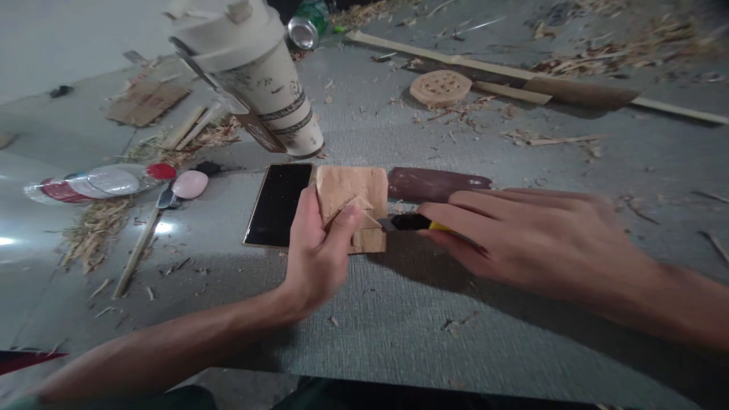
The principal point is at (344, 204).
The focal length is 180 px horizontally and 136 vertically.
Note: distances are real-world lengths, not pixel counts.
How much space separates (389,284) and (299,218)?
0.457 feet

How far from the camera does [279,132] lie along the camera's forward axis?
0.707 ft

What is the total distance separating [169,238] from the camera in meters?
0.279

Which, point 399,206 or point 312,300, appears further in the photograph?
point 399,206

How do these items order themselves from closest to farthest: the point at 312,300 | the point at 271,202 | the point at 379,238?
1. the point at 312,300
2. the point at 379,238
3. the point at 271,202

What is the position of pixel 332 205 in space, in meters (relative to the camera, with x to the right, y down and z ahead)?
(-0.011, 0.001, 0.169)

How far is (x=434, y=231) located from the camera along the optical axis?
0.522 feet

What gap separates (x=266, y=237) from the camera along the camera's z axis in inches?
9.44

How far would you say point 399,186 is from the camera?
0.227 m

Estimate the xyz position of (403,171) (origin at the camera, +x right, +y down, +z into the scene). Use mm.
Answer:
(79, -58, 241)

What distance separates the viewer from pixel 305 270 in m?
0.146

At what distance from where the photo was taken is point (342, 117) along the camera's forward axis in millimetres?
308

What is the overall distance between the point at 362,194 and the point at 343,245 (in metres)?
0.065

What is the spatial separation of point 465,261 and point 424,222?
5.0 cm

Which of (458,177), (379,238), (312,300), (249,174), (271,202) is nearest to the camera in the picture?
(312,300)

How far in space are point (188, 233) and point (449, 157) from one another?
0.410m

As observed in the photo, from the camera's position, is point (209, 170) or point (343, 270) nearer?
point (343, 270)

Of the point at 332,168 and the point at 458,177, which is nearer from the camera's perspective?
the point at 332,168

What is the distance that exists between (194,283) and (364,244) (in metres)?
0.247

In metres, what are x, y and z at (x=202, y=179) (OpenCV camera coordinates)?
(-0.228, -0.053, 0.289)

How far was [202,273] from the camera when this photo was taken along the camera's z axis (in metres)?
0.245

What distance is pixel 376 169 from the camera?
171 millimetres

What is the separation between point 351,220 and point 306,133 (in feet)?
0.569
